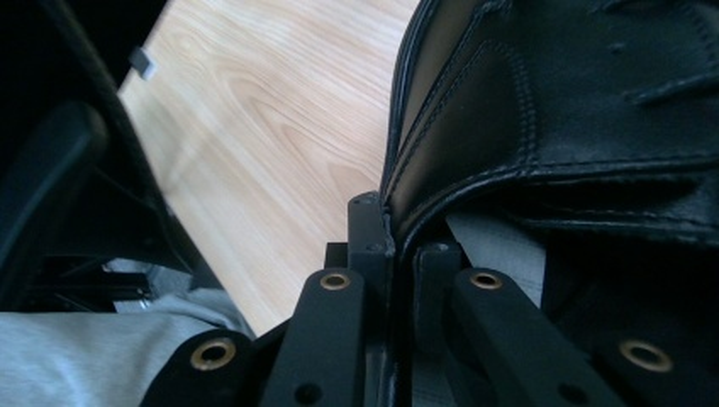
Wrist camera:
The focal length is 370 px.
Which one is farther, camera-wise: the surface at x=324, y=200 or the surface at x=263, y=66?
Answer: the surface at x=263, y=66
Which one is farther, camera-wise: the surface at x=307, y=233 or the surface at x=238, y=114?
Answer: the surface at x=238, y=114
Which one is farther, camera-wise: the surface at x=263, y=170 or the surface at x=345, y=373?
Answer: the surface at x=263, y=170
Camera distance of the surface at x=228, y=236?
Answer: 29.5 centimetres
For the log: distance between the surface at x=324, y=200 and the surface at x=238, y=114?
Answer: 12.7 centimetres
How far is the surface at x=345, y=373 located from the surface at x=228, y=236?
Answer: 26.5 centimetres
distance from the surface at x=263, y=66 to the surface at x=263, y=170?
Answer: 9.3 centimetres
